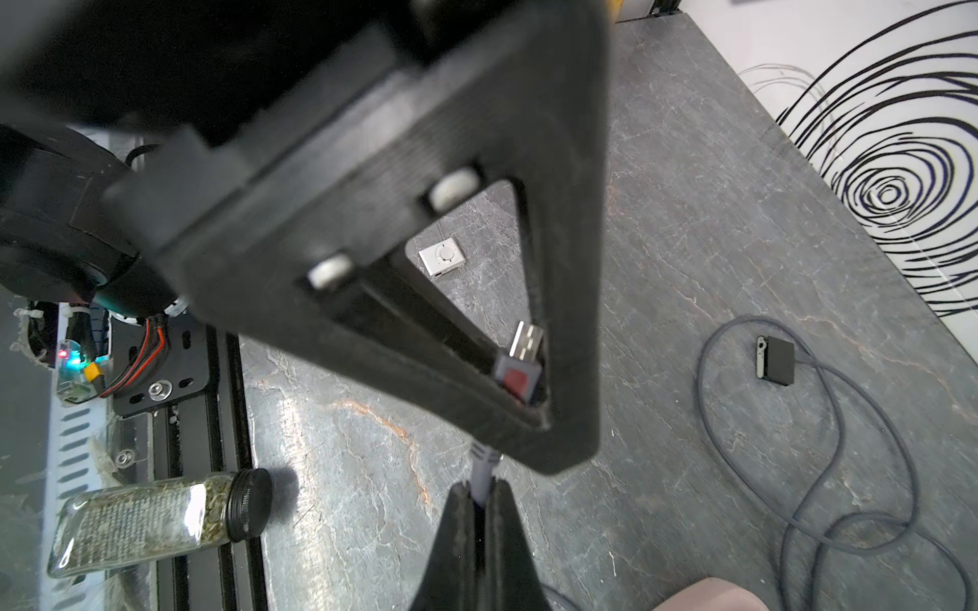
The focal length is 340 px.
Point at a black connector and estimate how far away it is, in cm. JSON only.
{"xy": [776, 351], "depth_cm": 33.3}
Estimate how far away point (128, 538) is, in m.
0.213
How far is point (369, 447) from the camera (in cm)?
28.4
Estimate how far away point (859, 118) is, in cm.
43.2
